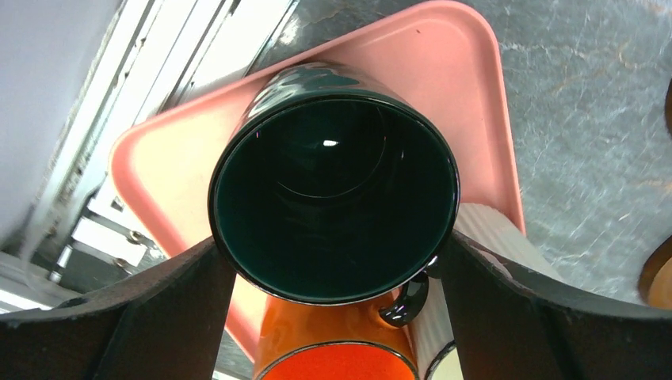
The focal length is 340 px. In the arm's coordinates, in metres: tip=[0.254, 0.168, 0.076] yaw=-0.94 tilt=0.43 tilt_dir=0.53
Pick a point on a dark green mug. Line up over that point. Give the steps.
Dark green mug: pixel (334, 194)
Where the gripper would land: (334, 190)
Error right in the picture ≈ 0.000 m
Error up in the picture ≈ -0.003 m
Picture right, in the arm's axes = (cos(yaw), sin(yaw)) = (cos(-0.94), sin(-0.94)) = (0.590, -0.808)
Picture up, in the arm's axes = (-sin(yaw), cos(yaw)) = (0.808, 0.590)
Move = error right × picture right + error up × picture up = 0.000 × (0.590, -0.808) + (-0.003) × (0.808, 0.590) = (-0.002, -0.002) m
Target = tip + move = (0.254, 0.168) + (-0.002, -0.002) = (0.252, 0.166) m
Length of the move = √((-0.002)² + (-0.002)²) = 0.003 m
Lined up before the move (within 0.02 m)? 0.003 < 0.02, so yes
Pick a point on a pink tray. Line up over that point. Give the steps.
Pink tray: pixel (425, 51)
Where the gripper would land: (334, 190)
Error right in the picture ≈ 0.049 m
Error up in the picture ≈ 0.069 m
Picture right, in the arm's axes = (cos(yaw), sin(yaw)) = (cos(-0.94), sin(-0.94)) = (0.590, -0.808)
Picture up, in the arm's axes = (-sin(yaw), cos(yaw)) = (0.808, 0.590)
Move = error right × picture right + error up × picture up = 0.049 × (0.590, -0.808) + 0.069 × (0.808, 0.590) = (0.085, 0.001) m
Target = tip + move = (0.254, 0.168) + (0.085, 0.001) = (0.339, 0.169) m
Length of the move = √(0.085² + 0.001²) = 0.085 m
Lined up before the move (within 0.02 m)? 0.085 ≥ 0.02, so no
